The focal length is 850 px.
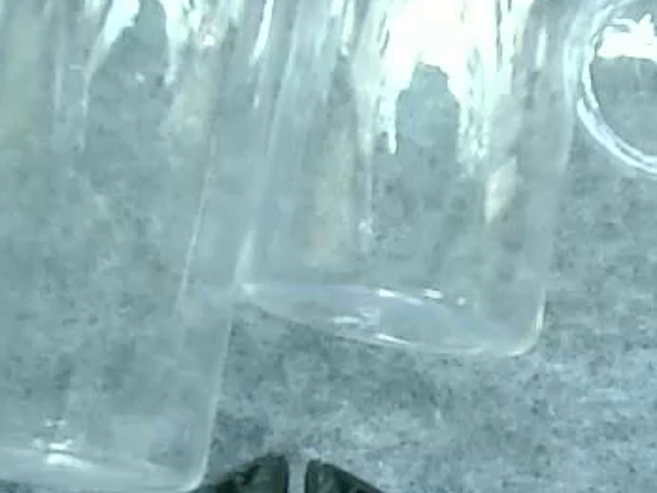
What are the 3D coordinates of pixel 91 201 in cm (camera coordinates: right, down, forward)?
(-3.8, -0.7, 14.0)

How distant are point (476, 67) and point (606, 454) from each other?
0.223 feet

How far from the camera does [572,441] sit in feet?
0.438

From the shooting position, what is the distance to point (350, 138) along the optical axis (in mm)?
143

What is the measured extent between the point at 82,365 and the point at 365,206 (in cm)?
5.2

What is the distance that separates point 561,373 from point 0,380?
89 mm

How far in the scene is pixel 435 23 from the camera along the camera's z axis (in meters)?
0.148

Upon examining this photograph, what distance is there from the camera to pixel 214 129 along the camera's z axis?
0.469ft

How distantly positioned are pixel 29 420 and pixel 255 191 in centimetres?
5.1

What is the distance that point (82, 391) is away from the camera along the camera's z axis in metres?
0.134

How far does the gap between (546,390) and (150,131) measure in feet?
0.253

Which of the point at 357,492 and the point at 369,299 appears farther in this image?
the point at 369,299

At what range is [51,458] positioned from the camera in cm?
13.1

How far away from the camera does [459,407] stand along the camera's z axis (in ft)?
0.440

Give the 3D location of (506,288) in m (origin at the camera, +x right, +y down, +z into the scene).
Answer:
(0.029, 0.007, 0.139)

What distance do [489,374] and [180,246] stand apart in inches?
2.14

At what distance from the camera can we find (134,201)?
0.140 metres

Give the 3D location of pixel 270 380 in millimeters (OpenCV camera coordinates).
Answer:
(-9, 21, 135)

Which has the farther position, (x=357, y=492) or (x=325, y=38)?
(x=325, y=38)

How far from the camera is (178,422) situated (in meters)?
0.133
